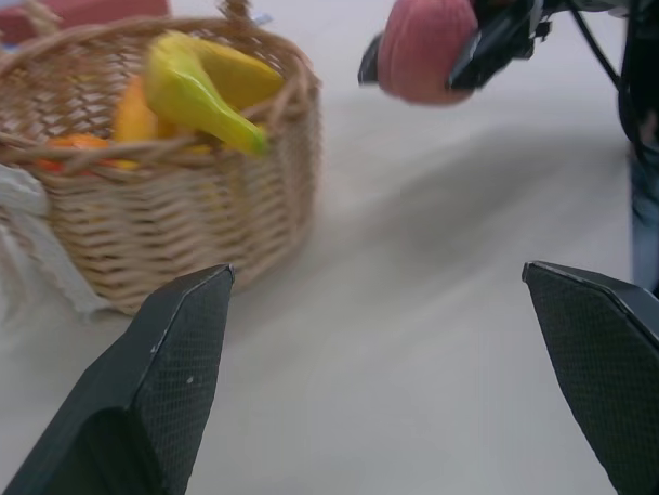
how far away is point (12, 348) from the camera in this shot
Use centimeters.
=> 23.1 centimeters
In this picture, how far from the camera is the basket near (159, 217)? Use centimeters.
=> 18.1 centimeters
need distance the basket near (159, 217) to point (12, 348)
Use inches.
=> 5.2 inches
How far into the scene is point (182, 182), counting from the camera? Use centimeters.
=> 17.6 centimeters
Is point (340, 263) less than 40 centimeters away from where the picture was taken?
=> yes
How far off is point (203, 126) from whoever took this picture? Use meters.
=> 0.171 meters
